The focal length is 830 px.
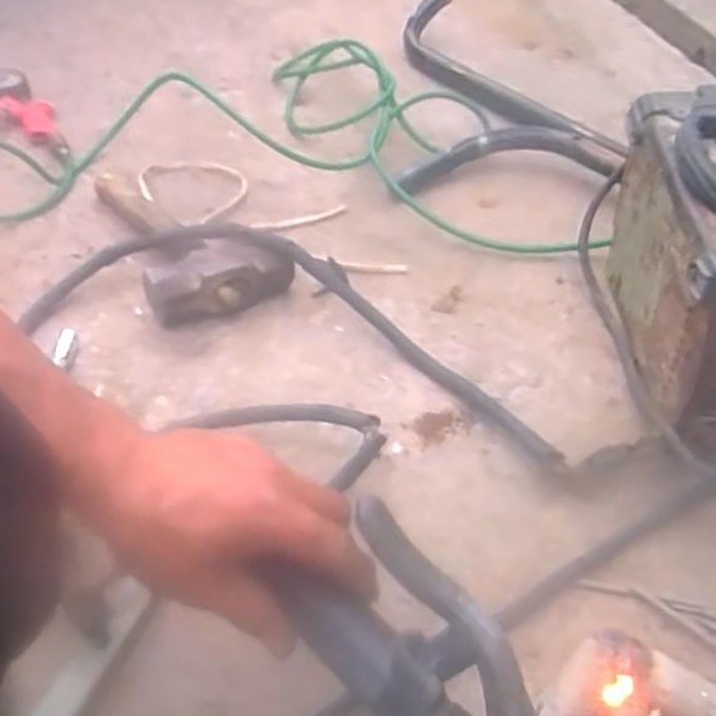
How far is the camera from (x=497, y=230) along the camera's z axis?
3.166 feet

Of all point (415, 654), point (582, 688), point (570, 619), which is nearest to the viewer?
point (415, 654)

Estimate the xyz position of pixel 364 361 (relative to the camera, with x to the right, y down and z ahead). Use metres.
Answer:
(0.006, 0.004, 0.792)

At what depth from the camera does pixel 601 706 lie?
20.22 inches

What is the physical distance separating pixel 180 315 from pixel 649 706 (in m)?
0.546

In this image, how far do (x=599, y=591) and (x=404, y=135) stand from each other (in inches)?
28.12

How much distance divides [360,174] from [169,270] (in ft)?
1.055

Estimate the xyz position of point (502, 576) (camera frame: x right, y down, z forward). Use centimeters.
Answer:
(10.7, 16.2, 60.7)

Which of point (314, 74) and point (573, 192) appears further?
point (314, 74)

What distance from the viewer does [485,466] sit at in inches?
27.30

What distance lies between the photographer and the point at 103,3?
4.975 feet

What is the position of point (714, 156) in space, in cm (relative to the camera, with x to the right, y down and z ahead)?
(28.5, -16.1, 66.4)

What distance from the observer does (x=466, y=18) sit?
144.1 centimetres

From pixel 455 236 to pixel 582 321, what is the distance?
0.189 m

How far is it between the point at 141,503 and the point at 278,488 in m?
0.065

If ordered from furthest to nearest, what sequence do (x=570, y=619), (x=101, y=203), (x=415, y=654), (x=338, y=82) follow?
1. (x=338, y=82)
2. (x=101, y=203)
3. (x=570, y=619)
4. (x=415, y=654)

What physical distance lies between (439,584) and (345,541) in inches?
2.01

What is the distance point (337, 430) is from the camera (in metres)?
0.714

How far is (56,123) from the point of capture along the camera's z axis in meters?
1.143

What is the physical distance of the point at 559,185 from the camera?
1.026 meters

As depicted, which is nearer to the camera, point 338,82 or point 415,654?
point 415,654

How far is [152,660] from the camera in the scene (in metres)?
0.556
